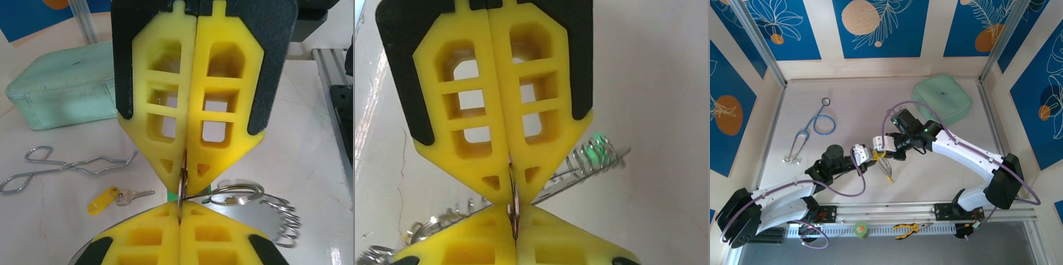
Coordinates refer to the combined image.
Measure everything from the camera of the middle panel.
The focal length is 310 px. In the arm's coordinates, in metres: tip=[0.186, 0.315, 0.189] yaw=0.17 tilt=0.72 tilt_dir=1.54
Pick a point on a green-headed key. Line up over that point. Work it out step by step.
Green-headed key: at (600, 150)
Going straight down, the gripper lands at: (479, 198)
Offset right in the picture ≈ 0.109 m
Offset up in the picture ≈ 0.042 m
Picture right, in the arm's axes = (cos(yaw), sin(yaw)) = (cos(0.17), sin(0.17)) = (0.986, 0.169)
Picture up, in the arm's axes = (-sin(yaw), cos(yaw)) = (-0.169, 0.986)
Move = offset right * picture right + offset up * picture up = 0.109 * (0.986, 0.169) + 0.042 * (-0.169, 0.986) = (0.100, 0.060) m
Target = tip + move = (0.186, 0.315) + (0.100, 0.060) = (0.286, 0.375) m
Length of the move = sqrt(0.100^2 + 0.060^2) = 0.117 m
Lined up already (within 0.02 m)? 0.117 >= 0.02, so no
